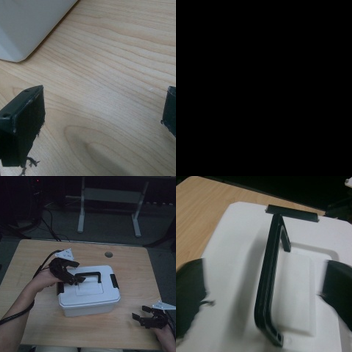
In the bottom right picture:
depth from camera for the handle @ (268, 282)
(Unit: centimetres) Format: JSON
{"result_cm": 11}
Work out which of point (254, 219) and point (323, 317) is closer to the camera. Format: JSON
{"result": "point (323, 317)"}
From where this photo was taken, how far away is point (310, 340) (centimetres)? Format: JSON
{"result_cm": 13}
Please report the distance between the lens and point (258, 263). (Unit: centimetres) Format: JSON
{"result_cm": 16}
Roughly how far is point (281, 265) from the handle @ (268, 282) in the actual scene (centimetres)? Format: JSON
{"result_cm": 6}
